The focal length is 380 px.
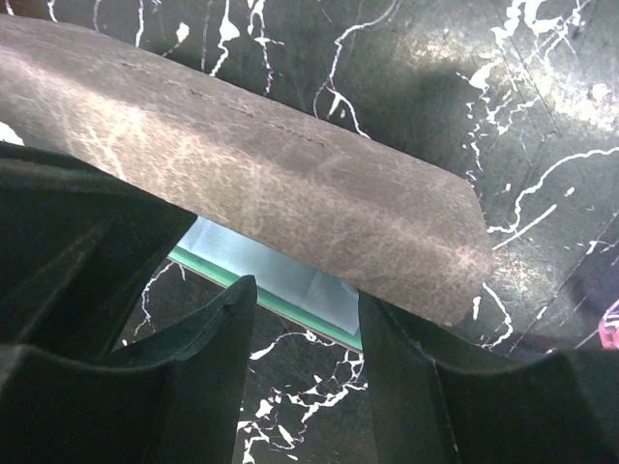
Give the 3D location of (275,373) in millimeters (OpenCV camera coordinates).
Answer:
(-19, 74, 202)

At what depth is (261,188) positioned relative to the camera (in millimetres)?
76

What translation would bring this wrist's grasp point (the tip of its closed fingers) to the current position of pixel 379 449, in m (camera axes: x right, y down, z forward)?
(0.021, 0.040, -0.043)

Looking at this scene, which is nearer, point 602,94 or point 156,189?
point 156,189

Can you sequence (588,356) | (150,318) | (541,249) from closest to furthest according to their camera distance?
1. (588,356)
2. (541,249)
3. (150,318)

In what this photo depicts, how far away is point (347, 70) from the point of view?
0.143 meters

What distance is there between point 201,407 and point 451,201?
0.074 metres

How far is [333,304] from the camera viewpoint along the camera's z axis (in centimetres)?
16.5

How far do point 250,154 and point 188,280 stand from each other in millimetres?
137

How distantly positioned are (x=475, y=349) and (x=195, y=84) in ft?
0.341

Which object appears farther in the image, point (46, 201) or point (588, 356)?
point (46, 201)

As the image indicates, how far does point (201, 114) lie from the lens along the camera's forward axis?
8.9cm

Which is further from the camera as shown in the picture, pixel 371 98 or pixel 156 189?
pixel 371 98

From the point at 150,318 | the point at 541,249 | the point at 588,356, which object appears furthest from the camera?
the point at 150,318

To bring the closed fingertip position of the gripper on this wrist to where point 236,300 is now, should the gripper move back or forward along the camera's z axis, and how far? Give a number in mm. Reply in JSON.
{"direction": "back", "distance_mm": 36}

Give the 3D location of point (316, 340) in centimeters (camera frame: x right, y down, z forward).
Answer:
(0.3, 5.2, 18.8)

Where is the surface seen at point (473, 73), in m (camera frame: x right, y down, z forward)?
(0.057, -0.057, 0.132)

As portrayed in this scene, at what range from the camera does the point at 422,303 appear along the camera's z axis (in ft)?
0.250

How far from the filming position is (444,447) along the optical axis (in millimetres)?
62

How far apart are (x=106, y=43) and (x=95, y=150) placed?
65 millimetres

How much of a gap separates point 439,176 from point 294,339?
0.113 metres

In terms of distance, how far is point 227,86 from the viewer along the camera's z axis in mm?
127

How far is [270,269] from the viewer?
0.168m

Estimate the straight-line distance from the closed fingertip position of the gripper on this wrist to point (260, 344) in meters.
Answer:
0.067

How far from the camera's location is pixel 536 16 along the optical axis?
0.121m

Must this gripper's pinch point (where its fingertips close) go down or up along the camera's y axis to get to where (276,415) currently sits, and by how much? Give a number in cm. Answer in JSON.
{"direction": "down", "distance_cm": 8.1}
